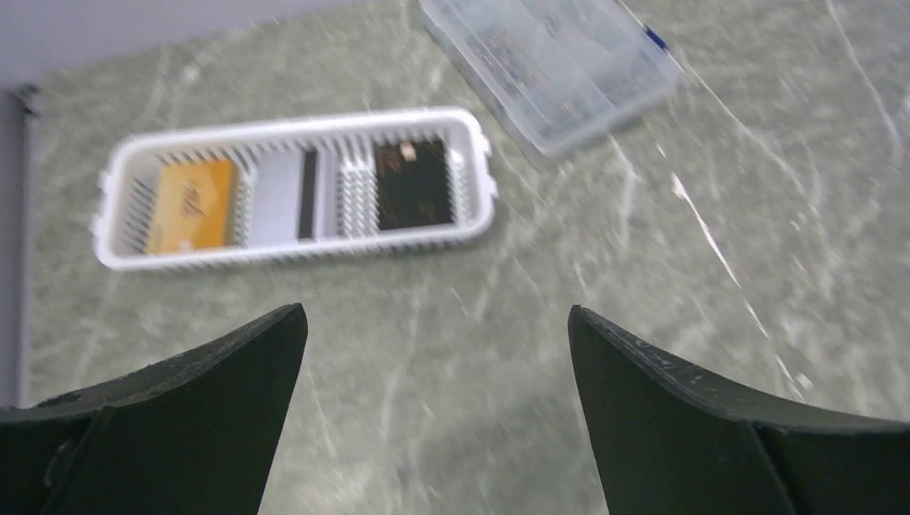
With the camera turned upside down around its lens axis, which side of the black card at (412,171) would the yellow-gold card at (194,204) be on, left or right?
right

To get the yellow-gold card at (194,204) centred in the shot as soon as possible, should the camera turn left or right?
left

